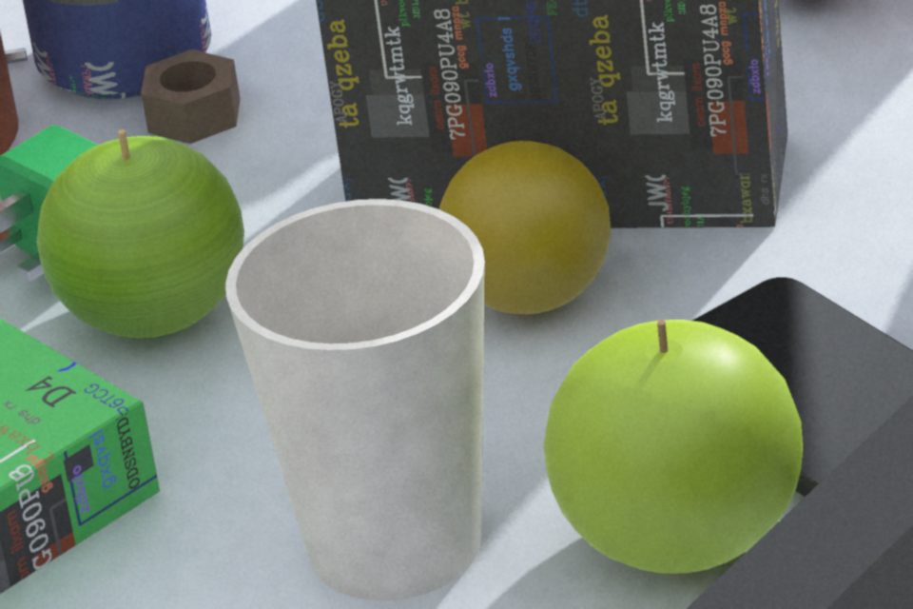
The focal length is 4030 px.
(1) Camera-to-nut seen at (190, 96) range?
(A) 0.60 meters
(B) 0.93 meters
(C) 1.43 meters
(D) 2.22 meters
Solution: C
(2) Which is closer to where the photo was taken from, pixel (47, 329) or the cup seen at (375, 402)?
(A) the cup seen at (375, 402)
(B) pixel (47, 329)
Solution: A
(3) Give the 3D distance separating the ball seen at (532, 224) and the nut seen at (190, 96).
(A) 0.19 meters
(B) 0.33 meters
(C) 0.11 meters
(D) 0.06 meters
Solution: A
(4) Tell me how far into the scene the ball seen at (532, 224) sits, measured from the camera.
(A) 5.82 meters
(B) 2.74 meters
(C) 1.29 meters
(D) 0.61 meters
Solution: C
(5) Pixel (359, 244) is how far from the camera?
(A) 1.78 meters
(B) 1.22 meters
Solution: B
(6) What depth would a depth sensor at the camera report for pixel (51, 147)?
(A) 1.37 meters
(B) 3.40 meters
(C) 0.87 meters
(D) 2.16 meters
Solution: A
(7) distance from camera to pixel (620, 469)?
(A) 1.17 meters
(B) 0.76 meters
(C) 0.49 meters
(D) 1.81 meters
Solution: A
